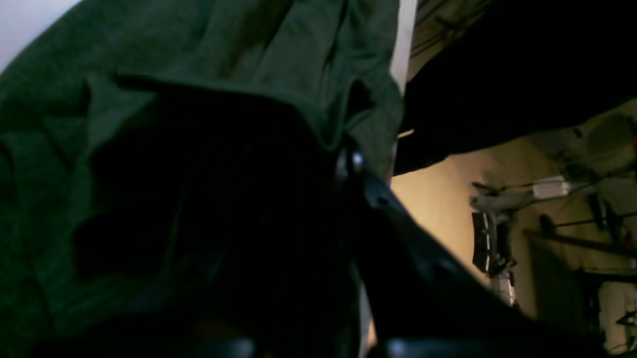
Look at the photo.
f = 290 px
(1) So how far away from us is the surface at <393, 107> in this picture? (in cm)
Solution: 20.2 cm
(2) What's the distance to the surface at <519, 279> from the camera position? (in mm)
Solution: 1952 mm
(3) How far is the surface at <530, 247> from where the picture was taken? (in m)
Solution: 2.180 m
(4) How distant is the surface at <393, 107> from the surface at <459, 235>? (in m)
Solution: 1.848 m
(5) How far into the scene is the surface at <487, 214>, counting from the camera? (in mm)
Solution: 2003 mm
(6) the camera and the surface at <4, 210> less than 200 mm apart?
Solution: yes
